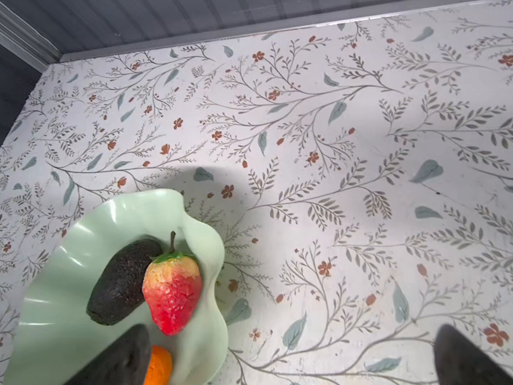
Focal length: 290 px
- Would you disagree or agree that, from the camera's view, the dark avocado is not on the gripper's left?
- Disagree
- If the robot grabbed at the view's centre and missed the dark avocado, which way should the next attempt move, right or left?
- Left
